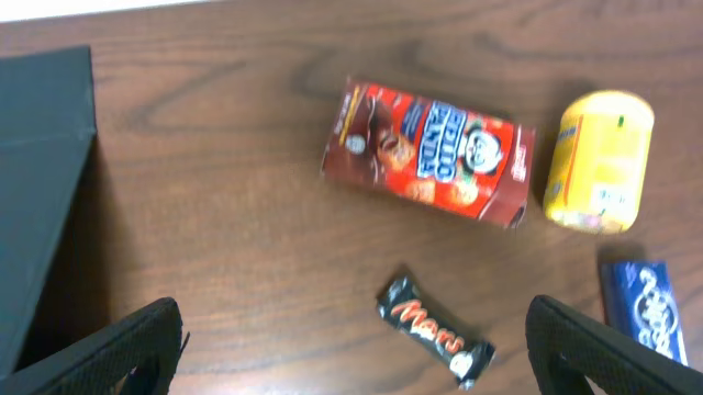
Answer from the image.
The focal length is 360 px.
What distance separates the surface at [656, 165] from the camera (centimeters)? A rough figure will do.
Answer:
roughly 30 cm
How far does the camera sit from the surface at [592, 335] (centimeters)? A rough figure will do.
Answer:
roughly 7 cm
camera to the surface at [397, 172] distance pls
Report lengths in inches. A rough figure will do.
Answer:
roughly 10 in
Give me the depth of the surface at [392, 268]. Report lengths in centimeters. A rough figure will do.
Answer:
roughly 27 cm
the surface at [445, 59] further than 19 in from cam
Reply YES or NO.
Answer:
NO
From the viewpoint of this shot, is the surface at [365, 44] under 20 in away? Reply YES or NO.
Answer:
YES
